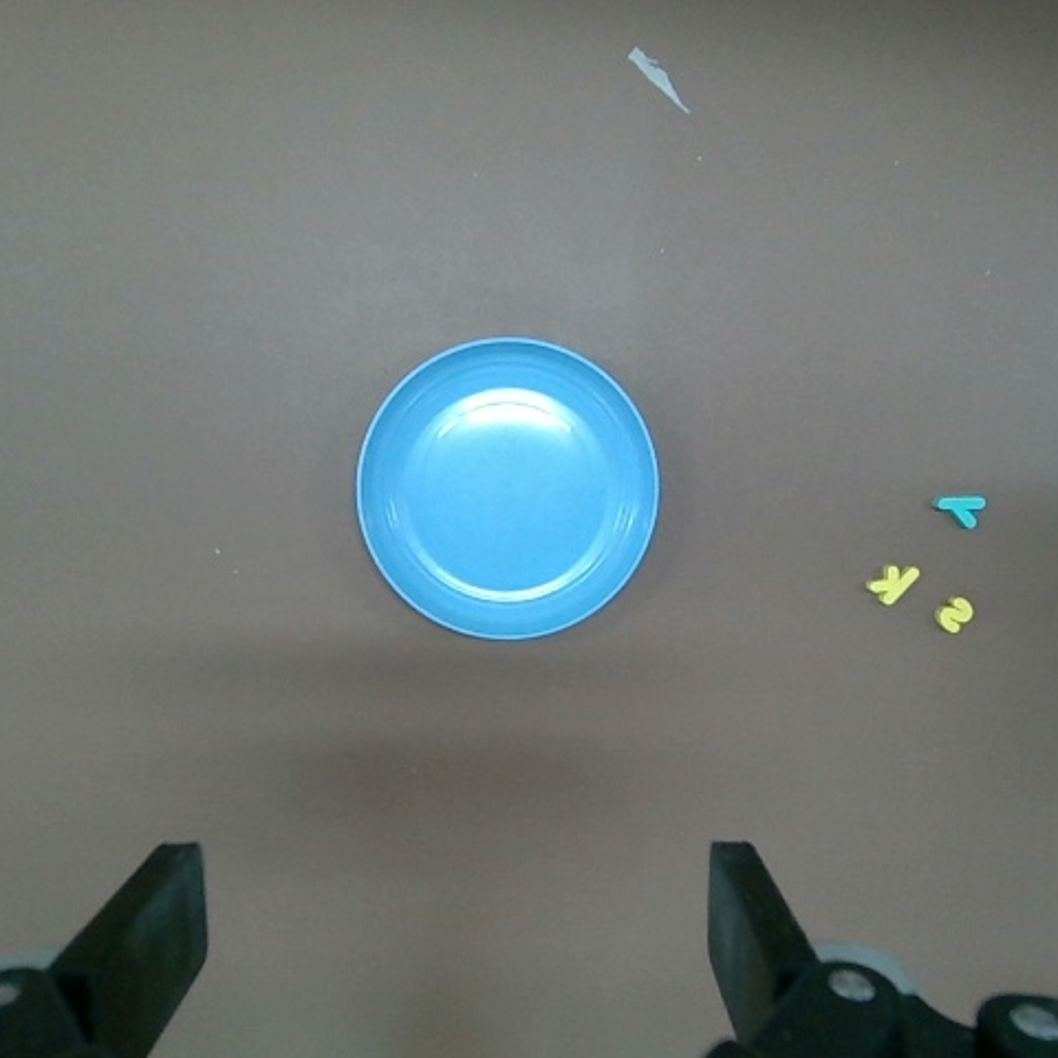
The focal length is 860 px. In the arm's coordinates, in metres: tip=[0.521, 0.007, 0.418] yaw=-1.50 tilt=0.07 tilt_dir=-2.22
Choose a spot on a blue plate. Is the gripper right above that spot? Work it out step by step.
Blue plate: pixel (508, 492)
Where the gripper would land: (466, 549)
Gap right in the image ≈ 0.029 m
Gap up in the image ≈ 0.037 m
Image right, in the arm's axes = (cos(yaw), sin(yaw)) = (cos(-1.50), sin(-1.50)) = (0.071, -0.997)
Image up, in the arm's axes = (-sin(yaw), cos(yaw)) = (0.997, 0.071)
Move = gap right × image right + gap up × image up = 0.029 × (0.071, -0.997) + 0.037 × (0.997, 0.071) = (0.039, -0.026) m
Target = tip + move = (0.521, 0.007) + (0.039, -0.026) = (0.560, -0.019) m
Distance to move = √(0.039² + (-0.026)²) = 0.047 m
Lined up (within 0.02 m)? 0.047 ≥ 0.02, so no
